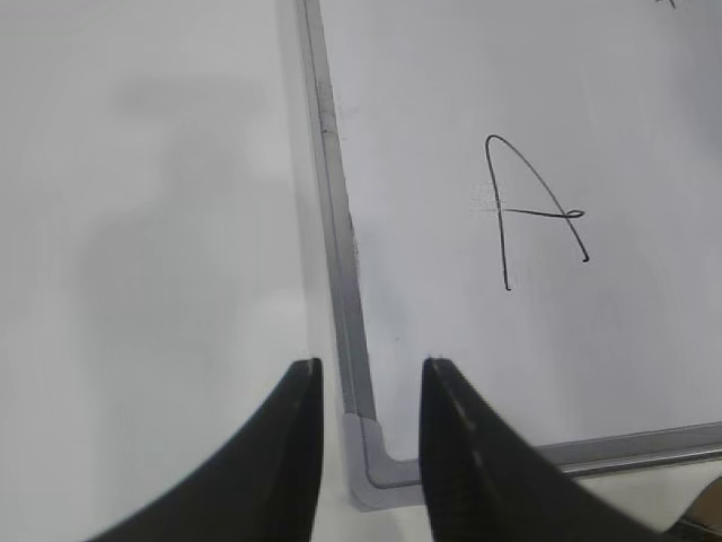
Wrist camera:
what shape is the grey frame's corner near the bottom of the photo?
It's a rounded corner, roughly a right angle.
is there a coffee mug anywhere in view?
No, there's no coffee mug in view.
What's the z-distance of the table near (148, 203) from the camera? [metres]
Along the camera's viewing axis, the table near (148, 203) is 0.352m out.
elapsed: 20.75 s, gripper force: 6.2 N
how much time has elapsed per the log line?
The elapsed time is 20.75 s.
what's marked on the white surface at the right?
A handwritten capital letter A in thin dark lines.
